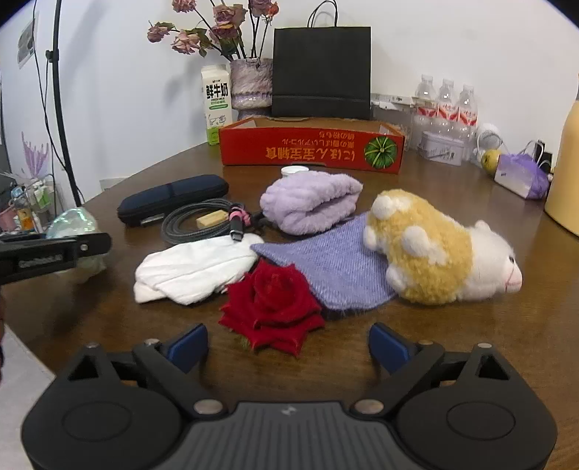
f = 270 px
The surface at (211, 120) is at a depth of 0.681 metres.
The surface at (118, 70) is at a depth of 0.827 metres.
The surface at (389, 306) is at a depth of 0.176 metres.
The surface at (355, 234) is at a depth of 0.250 metres.
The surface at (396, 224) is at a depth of 0.181 metres.
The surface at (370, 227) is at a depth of 0.211 metres.
